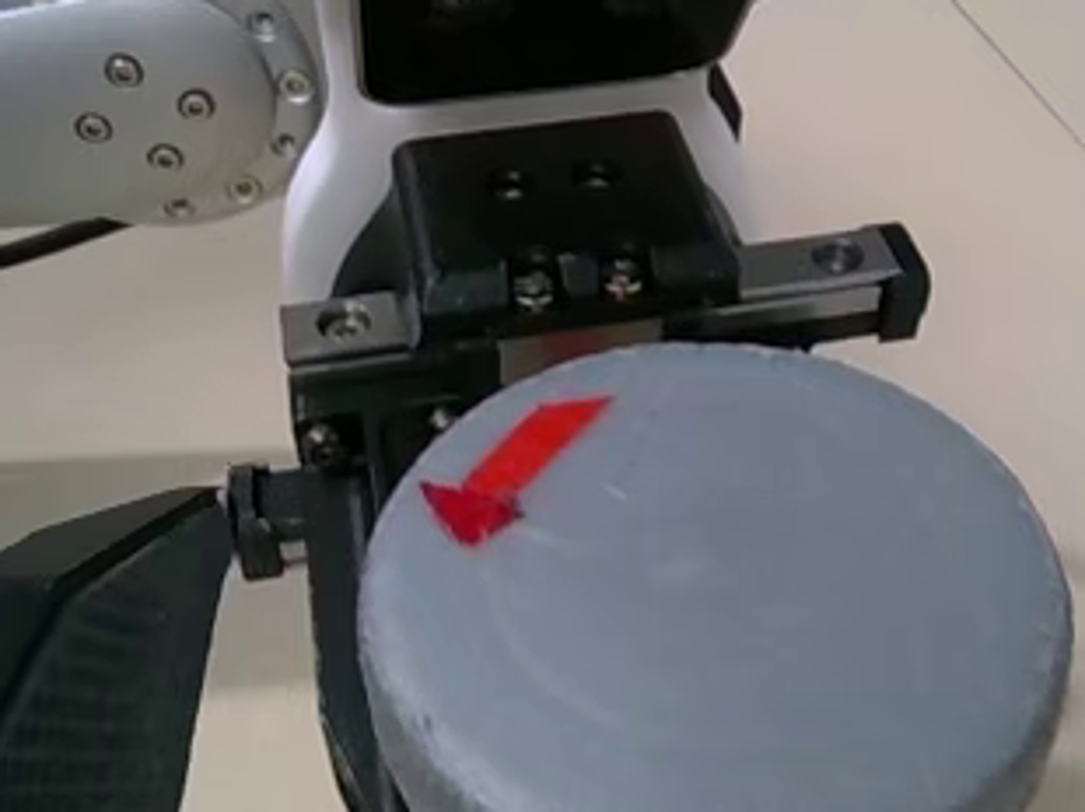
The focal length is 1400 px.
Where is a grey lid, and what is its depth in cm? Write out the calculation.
Pixel: (712, 614)
Endpoints: (362, 651), (1069, 651)
Span in the image = 1069 - 362 = 707 px
Actual span ≈ 4.6 cm
Depth = focal length × actual span / span in the image = 1400 × 4.6 / 707 = 9.1 cm
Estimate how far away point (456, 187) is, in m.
0.16
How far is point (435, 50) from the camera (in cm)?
14.4
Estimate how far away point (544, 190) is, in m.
0.16
